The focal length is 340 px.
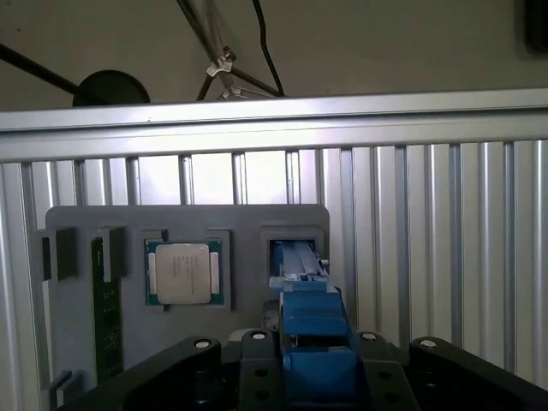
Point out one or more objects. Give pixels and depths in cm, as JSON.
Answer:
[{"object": "green memory stick", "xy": [107, 309], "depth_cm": 23.0}, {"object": "square silver chip", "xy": [184, 272], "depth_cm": 23.3}]

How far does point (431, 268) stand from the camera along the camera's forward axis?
257mm

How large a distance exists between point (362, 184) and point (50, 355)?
265mm

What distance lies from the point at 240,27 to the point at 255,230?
1006mm

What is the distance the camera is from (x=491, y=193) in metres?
0.258

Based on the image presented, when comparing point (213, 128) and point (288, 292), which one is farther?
point (213, 128)

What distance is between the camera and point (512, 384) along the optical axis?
83 millimetres

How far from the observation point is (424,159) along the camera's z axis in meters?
0.259

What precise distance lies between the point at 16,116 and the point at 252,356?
10.70 inches

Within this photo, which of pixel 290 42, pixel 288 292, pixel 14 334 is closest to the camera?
pixel 288 292

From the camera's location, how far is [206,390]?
0.100 m

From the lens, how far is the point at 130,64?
1.050 meters

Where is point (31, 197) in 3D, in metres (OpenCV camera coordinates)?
(-0.184, -0.010, 0.254)

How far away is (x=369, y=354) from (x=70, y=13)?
4.399ft

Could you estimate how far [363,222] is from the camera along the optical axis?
0.841ft

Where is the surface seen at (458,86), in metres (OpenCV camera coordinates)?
(0.577, -0.385, 1.050)

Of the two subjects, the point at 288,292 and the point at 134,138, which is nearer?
the point at 288,292

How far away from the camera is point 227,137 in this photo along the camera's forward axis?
259mm
